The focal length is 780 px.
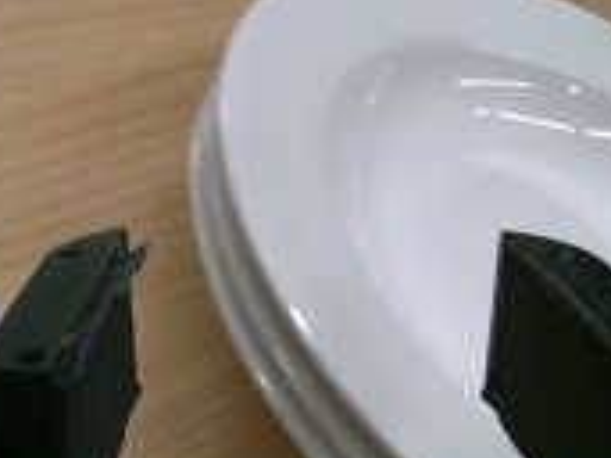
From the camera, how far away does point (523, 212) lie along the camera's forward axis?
24.3 centimetres

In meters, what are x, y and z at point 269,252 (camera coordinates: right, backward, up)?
(-0.007, -0.153, -0.005)

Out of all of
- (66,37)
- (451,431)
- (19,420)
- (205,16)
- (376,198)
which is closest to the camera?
(19,420)

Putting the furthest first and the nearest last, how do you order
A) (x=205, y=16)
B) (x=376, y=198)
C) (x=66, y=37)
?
(x=205, y=16) > (x=66, y=37) > (x=376, y=198)

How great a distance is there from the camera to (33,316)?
78mm

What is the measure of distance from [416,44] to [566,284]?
0.157m

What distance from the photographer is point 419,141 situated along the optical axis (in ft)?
0.774

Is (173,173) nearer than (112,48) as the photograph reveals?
Yes

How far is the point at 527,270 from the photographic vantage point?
94 millimetres

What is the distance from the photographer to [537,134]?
0.258 meters

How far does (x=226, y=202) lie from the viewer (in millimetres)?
163

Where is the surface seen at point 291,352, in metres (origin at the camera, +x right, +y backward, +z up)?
(-0.003, -0.146, -0.023)

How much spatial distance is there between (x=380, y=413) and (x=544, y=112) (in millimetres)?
154

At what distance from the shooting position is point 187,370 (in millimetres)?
185

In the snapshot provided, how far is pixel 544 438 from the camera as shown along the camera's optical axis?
0.296 ft

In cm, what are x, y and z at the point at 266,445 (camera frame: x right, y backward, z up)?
(-1.0, -18.0, -5.1)

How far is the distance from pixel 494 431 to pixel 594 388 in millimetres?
68

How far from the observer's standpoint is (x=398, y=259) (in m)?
0.205

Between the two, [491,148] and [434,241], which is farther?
[491,148]

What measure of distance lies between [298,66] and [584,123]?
0.110 metres

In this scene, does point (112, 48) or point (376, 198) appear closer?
point (376, 198)

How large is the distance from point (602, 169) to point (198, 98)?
13.3cm

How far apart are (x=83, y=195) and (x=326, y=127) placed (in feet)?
0.225
